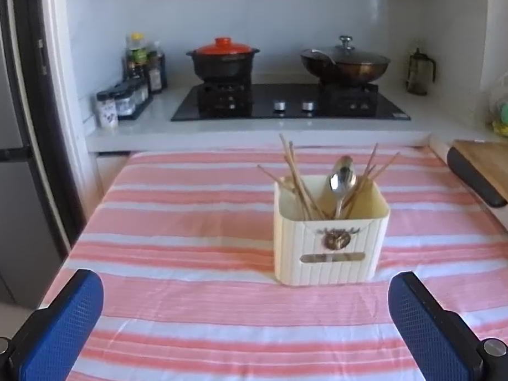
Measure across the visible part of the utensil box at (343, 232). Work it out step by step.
Real span ≈ 15.9 cm
Edge pixels: (273, 234), (385, 232)
Span in the image = √((385 - 273)² + (234 - 232)²) = 112 px
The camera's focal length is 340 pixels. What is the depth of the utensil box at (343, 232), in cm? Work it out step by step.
Distance = focal length · real span / span in the image = 340 · 15.9 / 112 = 48.3 cm
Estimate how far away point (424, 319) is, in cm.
8.1
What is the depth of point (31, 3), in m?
0.672
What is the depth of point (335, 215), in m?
0.526
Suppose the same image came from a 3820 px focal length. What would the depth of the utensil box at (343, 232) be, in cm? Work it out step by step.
Distance = focal length · real span / span in the image = 3820 · 15.9 / 112 = 542.3 cm
